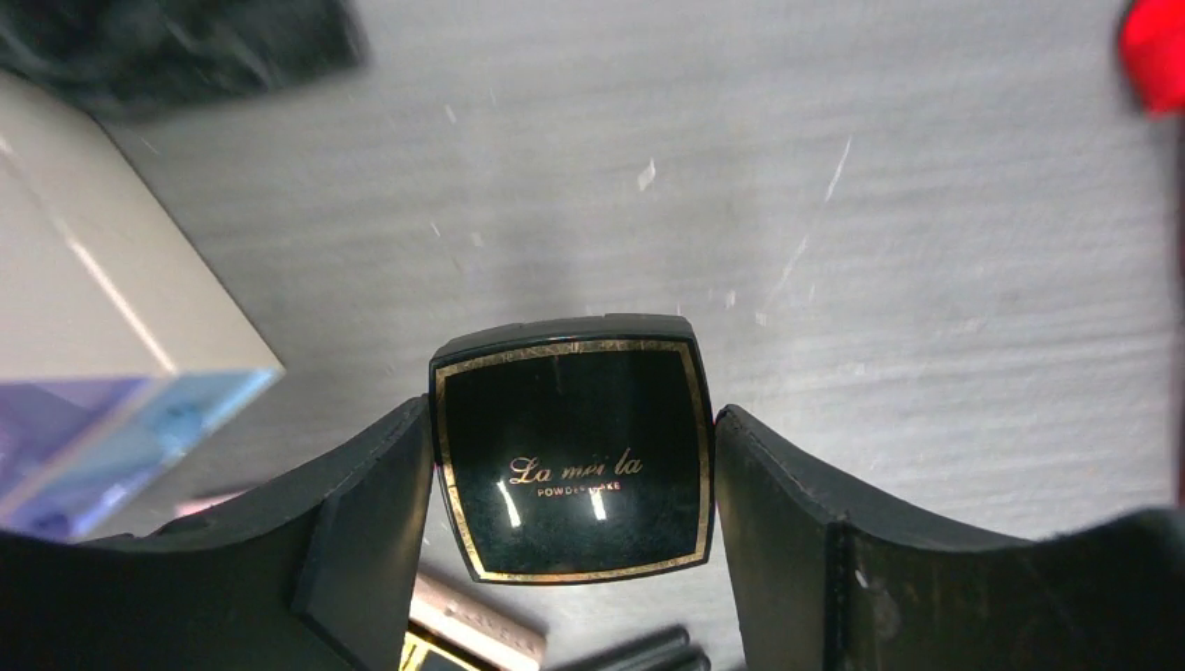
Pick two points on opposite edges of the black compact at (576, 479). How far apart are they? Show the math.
True span ~ 5.8 cm
Endpoints: (564, 340), (586, 581)
Span in pixels = sqrt((586 - 564)**2 + (581 - 340)**2) = 242 px
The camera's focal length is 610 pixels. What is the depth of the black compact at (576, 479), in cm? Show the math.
Distance = focal length * true span / span in pixels = 610 * 5.8 / 242 = 14.6 cm
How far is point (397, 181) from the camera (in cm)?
29.7
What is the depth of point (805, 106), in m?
0.291
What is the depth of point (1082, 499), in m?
0.284
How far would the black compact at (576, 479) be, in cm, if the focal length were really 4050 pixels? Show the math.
Distance = focal length * true span / span in pixels = 4050 * 5.8 / 242 = 97.1 cm
